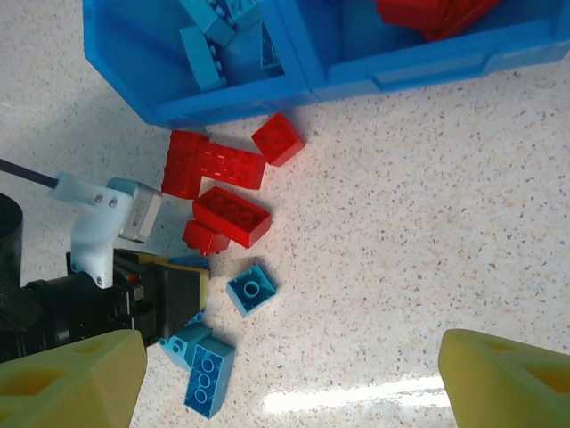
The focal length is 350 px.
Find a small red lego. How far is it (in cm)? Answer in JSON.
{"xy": [199, 236], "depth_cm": 31.1}
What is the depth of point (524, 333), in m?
0.240
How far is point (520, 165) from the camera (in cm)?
23.9
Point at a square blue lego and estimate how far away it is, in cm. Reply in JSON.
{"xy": [250, 290], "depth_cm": 30.9}
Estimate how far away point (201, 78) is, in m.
0.301
